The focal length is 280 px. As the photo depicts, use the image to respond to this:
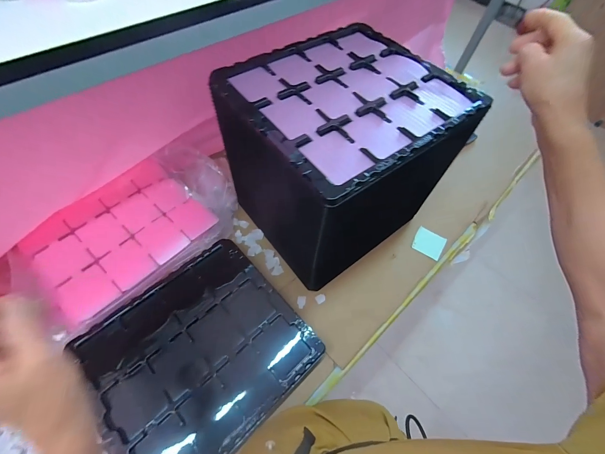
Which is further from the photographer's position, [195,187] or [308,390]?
[195,187]

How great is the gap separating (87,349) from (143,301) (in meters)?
0.12

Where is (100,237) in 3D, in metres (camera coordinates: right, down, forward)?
(-0.441, 0.023, 0.600)

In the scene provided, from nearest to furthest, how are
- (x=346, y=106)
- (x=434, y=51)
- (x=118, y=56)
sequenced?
(x=118, y=56)
(x=346, y=106)
(x=434, y=51)

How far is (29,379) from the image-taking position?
0.729 ft

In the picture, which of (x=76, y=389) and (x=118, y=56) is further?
(x=118, y=56)

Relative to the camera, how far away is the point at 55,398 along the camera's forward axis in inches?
9.25

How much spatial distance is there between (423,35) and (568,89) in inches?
33.96

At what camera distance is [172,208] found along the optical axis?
65.5cm

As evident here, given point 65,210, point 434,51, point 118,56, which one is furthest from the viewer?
point 434,51

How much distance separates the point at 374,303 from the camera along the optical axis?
0.66 metres

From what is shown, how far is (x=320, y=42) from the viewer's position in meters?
0.55

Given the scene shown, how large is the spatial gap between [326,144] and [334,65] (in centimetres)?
20.5

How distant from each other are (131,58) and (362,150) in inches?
13.81

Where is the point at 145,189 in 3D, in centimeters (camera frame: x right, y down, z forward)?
(-38.5, -9.1, 67.6)

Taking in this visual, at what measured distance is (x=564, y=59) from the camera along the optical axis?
291mm

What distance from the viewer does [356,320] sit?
0.63 metres

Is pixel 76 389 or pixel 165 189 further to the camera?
pixel 165 189

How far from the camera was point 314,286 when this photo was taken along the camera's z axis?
2.110 feet

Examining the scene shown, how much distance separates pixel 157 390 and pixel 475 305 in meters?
1.40

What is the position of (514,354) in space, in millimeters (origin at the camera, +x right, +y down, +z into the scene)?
(931, 560, 1211)

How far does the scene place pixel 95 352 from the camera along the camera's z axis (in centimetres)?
51.7

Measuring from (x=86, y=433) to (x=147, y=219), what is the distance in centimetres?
46.1
